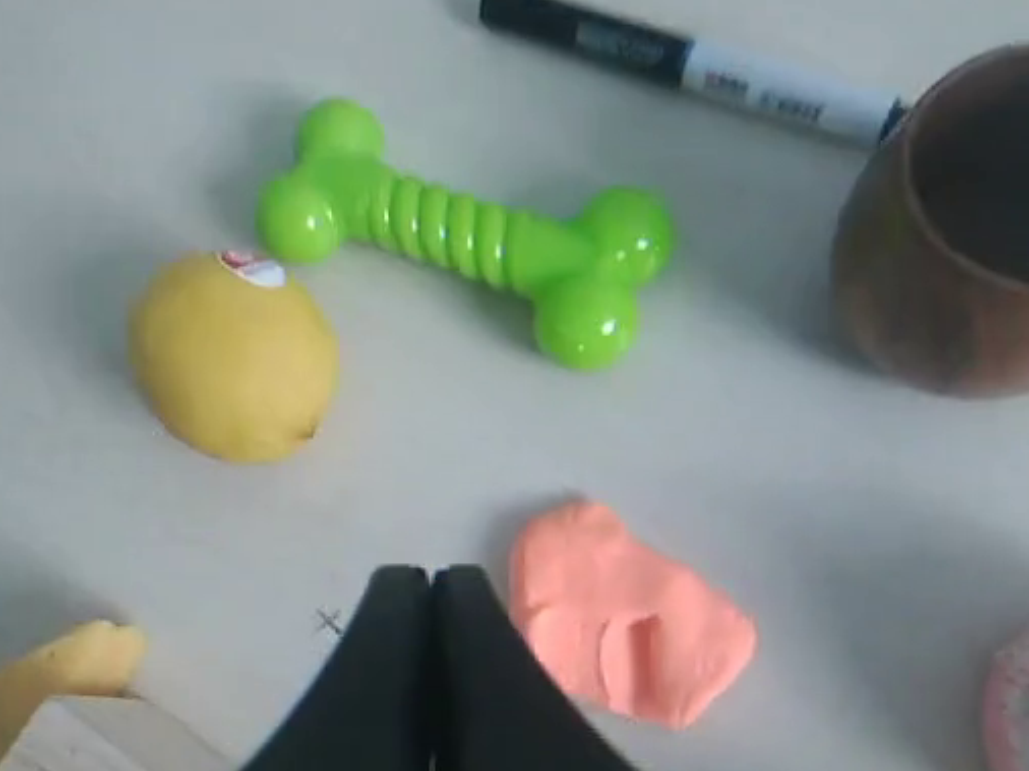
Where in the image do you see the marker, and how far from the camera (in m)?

(690, 60), 0.323 meters

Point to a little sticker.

(255, 269)

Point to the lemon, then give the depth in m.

(232, 359), 0.290 meters

